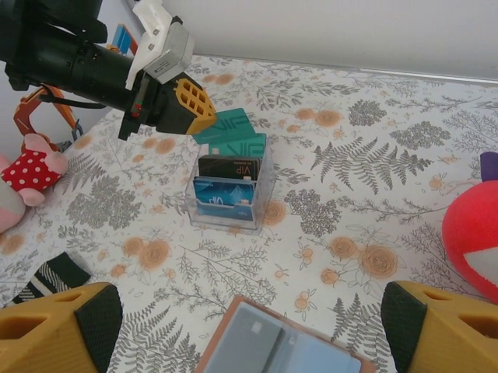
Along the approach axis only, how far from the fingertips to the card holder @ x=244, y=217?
roughly 284 millimeters

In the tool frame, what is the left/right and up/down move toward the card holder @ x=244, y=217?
8 millimeters to the left, then 150 millimeters down

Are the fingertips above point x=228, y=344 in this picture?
yes

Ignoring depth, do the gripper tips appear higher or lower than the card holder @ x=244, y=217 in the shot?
lower

